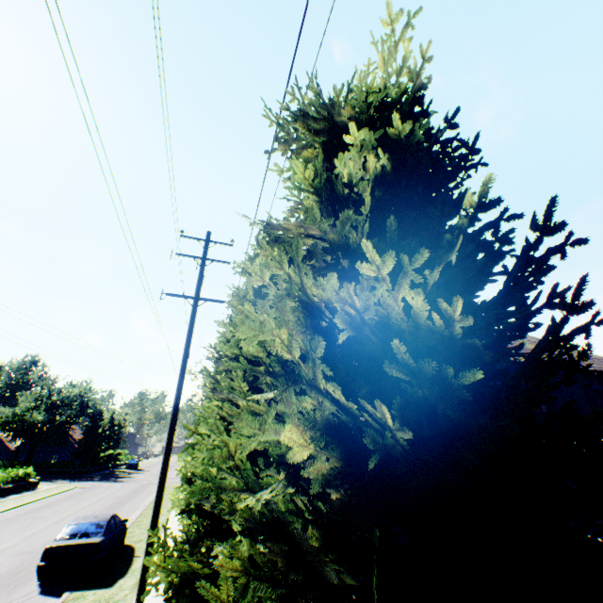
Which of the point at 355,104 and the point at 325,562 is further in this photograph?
the point at 355,104

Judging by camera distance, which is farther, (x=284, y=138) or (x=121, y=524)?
(x=121, y=524)

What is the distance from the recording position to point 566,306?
2.17 m

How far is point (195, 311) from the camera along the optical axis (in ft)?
35.1

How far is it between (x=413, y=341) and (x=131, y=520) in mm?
24271

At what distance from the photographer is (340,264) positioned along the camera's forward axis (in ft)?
8.93

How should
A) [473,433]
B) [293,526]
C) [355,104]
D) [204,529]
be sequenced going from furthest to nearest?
1. [204,529]
2. [355,104]
3. [293,526]
4. [473,433]

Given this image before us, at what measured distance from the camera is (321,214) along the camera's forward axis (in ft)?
10.5

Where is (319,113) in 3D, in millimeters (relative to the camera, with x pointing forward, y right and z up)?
(3416, 208, 2130)

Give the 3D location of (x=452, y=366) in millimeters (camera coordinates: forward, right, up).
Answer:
(1747, 876, -374)

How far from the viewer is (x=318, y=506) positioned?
1752mm

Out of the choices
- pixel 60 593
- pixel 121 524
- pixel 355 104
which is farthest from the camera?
pixel 121 524

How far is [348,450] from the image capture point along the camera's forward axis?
1.88m

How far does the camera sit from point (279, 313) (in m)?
2.14

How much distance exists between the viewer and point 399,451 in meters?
1.56

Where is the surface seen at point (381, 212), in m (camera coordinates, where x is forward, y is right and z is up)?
(3.01, 0.80, 0.89)

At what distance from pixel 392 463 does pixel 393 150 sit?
8.43 feet

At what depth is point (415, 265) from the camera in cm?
164

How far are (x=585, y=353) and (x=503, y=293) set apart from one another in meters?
0.74

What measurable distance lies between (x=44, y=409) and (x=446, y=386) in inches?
2499

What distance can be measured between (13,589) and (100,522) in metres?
2.52

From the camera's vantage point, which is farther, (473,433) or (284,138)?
(284,138)

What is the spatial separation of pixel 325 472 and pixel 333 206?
2261mm
